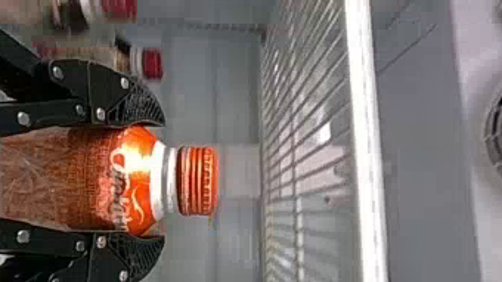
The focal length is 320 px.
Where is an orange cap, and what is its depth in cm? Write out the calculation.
Pixel: (198, 180)
Opposite edges: (197, 146), (197, 214)
Apparent size = 214 − 146 = 68 px
Actual size ≈ 3.3 cm
Distance = focal length × actual size / apparent size = 320 × 3.3 / 68 = 15.5 cm
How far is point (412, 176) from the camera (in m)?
0.452
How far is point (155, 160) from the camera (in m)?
0.148
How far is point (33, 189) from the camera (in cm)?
13.6
